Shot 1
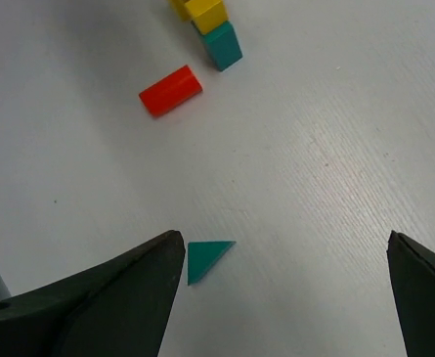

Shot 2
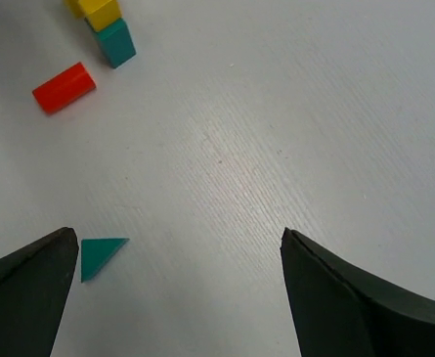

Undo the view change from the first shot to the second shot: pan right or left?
left

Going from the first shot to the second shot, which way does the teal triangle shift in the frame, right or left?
left

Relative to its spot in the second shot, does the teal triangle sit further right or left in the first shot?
right

